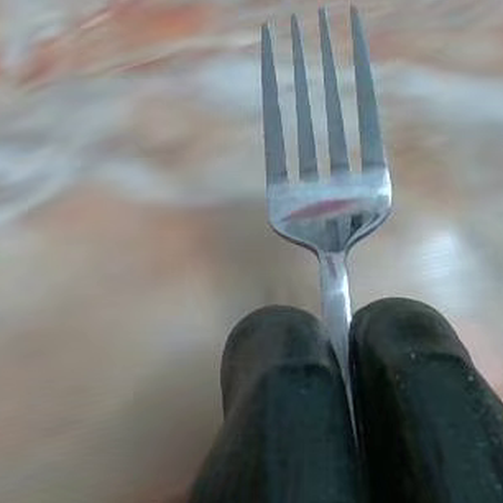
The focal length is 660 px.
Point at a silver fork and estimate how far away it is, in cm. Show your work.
Pixel: (324, 214)
Endpoints: (267, 199), (390, 193)
Size in the image = √((390 - 267)² + (199 - 193)²) = 123 px
Real size ≈ 2.4 cm
Distance = focal length · real size / size in the image = 660 · 2.4 / 123 = 12.9 cm
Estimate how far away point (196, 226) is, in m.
0.130
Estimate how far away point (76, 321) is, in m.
0.119
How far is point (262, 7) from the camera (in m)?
0.193
